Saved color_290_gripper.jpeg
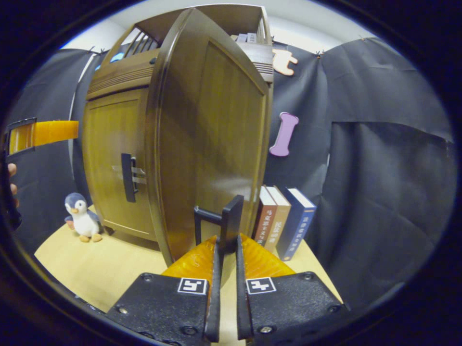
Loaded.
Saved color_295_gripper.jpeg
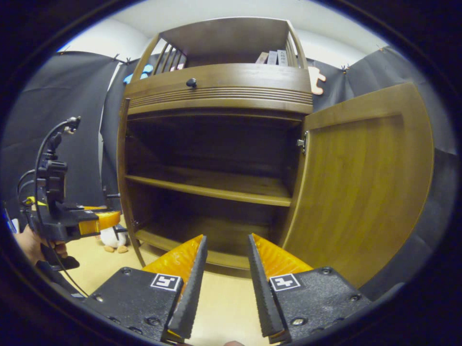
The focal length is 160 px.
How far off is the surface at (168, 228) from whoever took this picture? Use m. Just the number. 0.579
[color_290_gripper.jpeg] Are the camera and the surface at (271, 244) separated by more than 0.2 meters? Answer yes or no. yes
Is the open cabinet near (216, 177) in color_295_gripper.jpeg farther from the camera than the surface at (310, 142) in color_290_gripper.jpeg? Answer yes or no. no
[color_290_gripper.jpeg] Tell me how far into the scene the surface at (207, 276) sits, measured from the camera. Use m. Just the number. 0.074
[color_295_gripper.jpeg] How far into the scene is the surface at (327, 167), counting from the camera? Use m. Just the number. 0.217
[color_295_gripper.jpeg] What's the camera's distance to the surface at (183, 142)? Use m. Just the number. 0.638
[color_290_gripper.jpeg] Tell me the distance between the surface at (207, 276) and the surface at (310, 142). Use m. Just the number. 1.058
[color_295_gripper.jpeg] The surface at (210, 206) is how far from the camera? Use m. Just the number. 0.738
